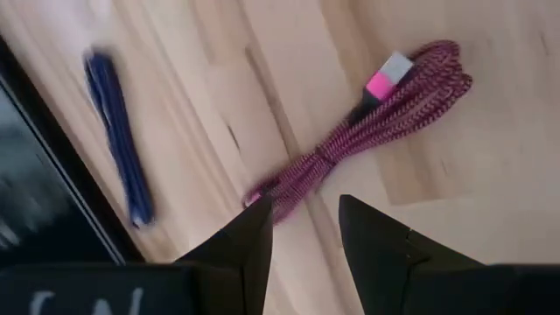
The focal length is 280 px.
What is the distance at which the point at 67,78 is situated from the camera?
0.258 m

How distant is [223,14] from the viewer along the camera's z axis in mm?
173

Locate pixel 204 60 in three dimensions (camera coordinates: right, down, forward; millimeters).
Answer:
(-53, -67, 191)

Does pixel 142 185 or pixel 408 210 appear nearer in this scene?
pixel 408 210

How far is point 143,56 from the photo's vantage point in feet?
0.694

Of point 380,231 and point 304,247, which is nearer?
point 380,231

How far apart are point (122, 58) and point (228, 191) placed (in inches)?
5.27

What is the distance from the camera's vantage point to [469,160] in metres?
0.149

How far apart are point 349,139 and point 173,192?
0.177m

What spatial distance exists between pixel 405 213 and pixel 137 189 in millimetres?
227

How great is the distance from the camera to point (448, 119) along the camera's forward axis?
5.73 inches

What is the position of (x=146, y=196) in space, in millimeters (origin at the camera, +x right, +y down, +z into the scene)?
(-128, 34, 266)

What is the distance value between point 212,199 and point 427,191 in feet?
0.542

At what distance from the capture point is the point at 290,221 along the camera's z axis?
21.7 centimetres

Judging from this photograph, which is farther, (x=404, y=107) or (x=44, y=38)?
(x=44, y=38)

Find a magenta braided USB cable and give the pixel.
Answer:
[367,105]

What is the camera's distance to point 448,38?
0.132 m

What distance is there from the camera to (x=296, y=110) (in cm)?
17.8
